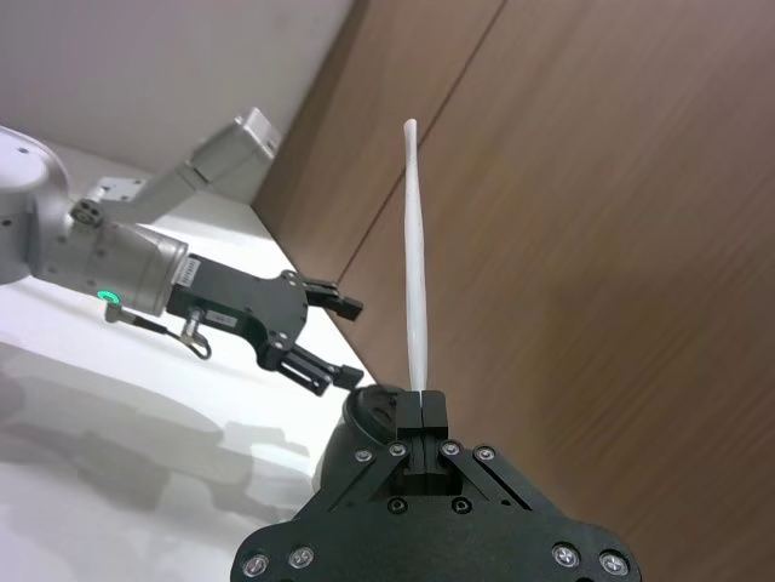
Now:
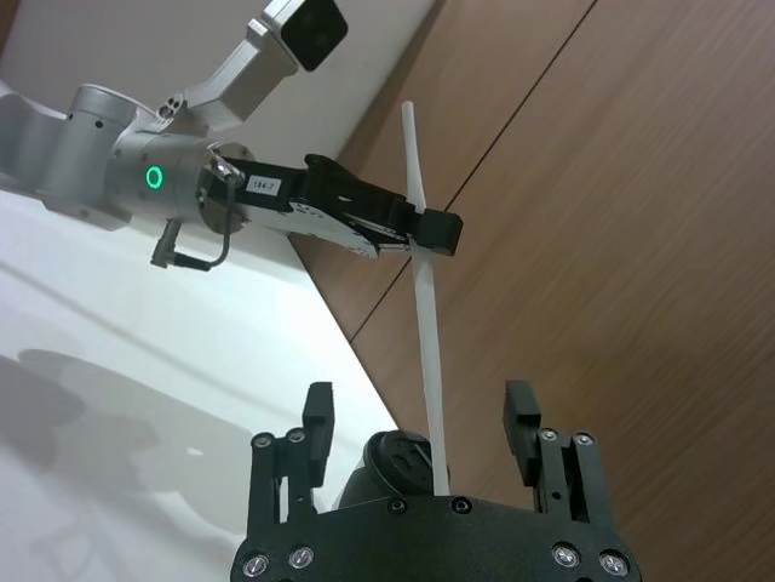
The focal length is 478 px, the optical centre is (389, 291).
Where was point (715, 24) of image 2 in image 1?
out of view
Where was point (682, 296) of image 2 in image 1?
[650, 224]
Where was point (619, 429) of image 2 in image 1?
[595, 362]
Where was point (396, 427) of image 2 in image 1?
[373, 381]
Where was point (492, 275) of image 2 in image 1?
[460, 222]
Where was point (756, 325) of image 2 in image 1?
[723, 245]
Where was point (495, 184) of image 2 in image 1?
[457, 128]
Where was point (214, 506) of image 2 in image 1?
[194, 476]
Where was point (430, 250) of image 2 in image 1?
moved
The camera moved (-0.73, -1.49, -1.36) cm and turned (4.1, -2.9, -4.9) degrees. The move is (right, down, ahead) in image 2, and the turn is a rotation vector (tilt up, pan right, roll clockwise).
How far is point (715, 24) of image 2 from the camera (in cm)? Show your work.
Match in image 1: out of view, so can't triangulate
Depth ≈ 48.3 cm
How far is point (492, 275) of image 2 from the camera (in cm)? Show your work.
Match in image 1: (460, 222)
Lens distortion: small
Corrected for the turn = (460, 222) rotated by (-4.1, 2.9, 4.9) degrees = (489, 263)
Shift in y = 263 - 275 = -12 px
Pixels from centre = 263 - 291 = -28 px
Depth = (focal length · move down - pixels from centre · move ahead) / shift = (478 · (-1.49) - (-28) · (-1.36)) / (-12) = (-712.22 - 38.08) / (-12) = -750.3 / (-12) = 62.5 cm
